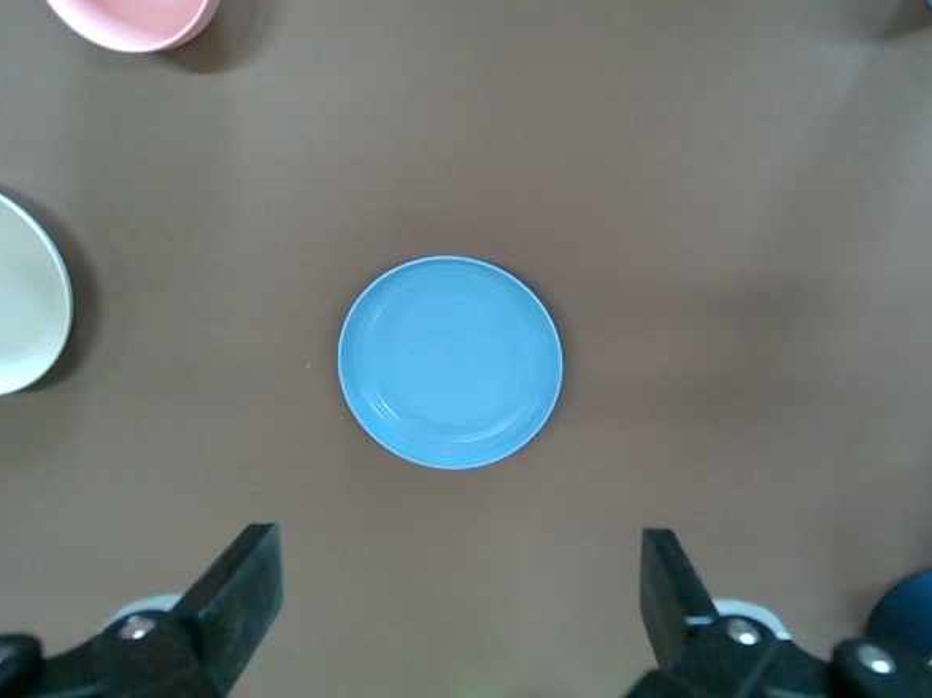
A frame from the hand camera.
How far to go forward till I'm level with the blue plate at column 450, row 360?
A. 192 millimeters
B. 93 millimeters
C. 397 millimeters
=> C.
Side of the blue plate with respect to the end effector: left or right?
A. right
B. left
=> B.
